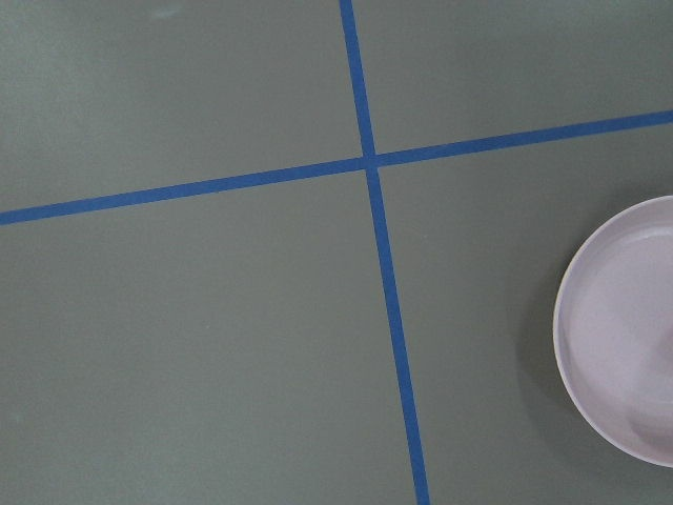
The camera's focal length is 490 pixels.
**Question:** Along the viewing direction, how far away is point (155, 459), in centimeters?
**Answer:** Approximately 38.8 cm

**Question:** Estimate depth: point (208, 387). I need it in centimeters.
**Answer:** Approximately 38.8 cm

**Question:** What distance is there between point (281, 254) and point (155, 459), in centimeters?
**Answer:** Approximately 19.2 cm

